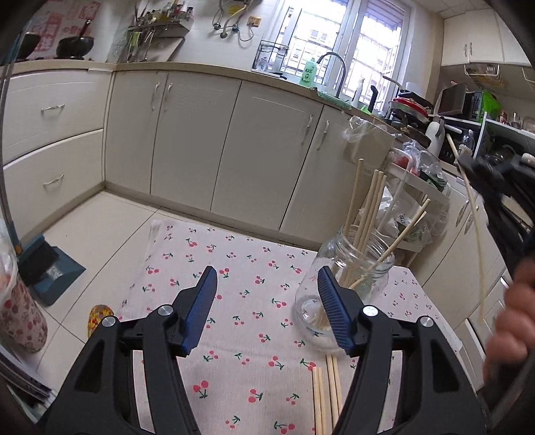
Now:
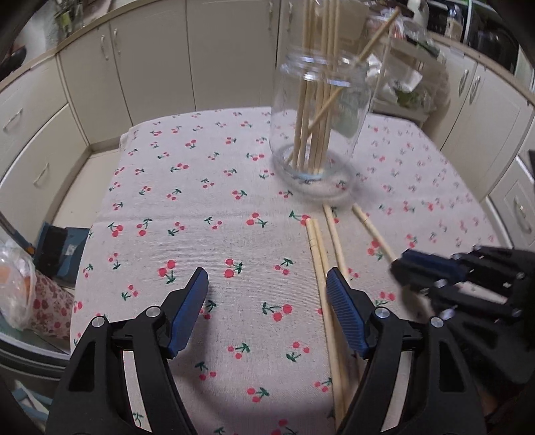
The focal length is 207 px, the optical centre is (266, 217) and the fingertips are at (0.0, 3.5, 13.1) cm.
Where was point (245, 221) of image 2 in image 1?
[267, 362]
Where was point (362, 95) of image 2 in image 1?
[381, 284]
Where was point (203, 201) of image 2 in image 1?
[234, 338]
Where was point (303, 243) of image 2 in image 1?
[308, 384]
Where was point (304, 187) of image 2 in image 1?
[314, 339]
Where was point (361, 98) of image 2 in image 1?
[380, 285]
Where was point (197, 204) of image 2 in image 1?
[229, 339]
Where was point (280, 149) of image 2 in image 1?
[300, 300]
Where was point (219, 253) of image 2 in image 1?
[245, 384]
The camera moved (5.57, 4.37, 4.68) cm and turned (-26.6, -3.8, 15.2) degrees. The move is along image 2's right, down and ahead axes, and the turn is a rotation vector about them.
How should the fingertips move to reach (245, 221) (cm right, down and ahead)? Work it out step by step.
Same point in image 1: (267, 362)
Lens distortion: too large to triangulate
Estimated depth ≈ 16.1 cm
Right of the camera = (x − centre x) × depth ÷ focal length = (245 − 266) × 16.1 ÷ 207 = -1.6 cm
Down from the camera = (y − centre y) × depth ÷ focal length = (221 − 217) × 16.1 ÷ 207 = 0.3 cm
From the fingertips = (right, down, depth) − fingertips = (-1.6, 0.3, 16.1) − (0.0, 3.5, 13.1) = (-1.6, -3.2, 3.0) cm
Between the fingers? no
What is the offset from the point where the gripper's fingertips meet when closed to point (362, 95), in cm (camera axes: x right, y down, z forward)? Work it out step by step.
Same point in image 1: (381, 284)
Lens distortion: too large to triangulate
Estimated depth ≈ 12.5 cm
Right of the camera ≈ 7.4 cm
Down from the camera ≈ -9.4 cm
From the fingertips = (right, down, depth) − fingertips = (7.4, -9.4, 12.5) − (0.0, 3.5, 13.1) = (7.4, -12.9, -0.6) cm
Between the fingers? no
